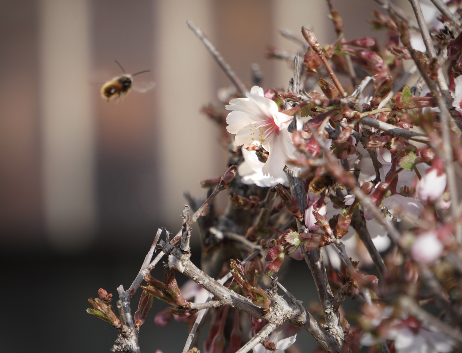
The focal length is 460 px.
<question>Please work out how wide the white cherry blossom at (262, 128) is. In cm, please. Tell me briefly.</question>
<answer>Approximately 3 cm.</answer>
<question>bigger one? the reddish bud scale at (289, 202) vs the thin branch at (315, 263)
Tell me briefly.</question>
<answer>The thin branch, in real size.</answer>
